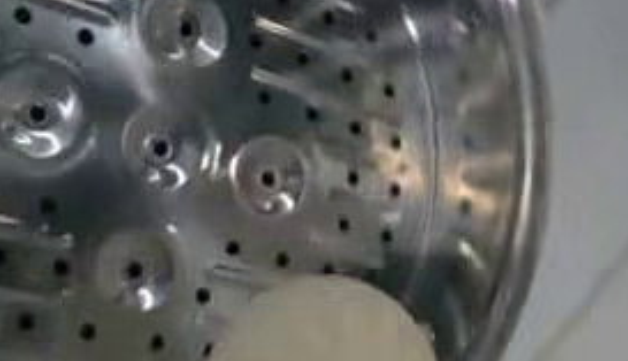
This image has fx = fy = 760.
Q: Check whether the distance from the camera to the perforated tray at pixel column 83, row 152 exceeds 20 inches. Reply YES or NO.
A: NO.
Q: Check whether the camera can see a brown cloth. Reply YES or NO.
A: NO.
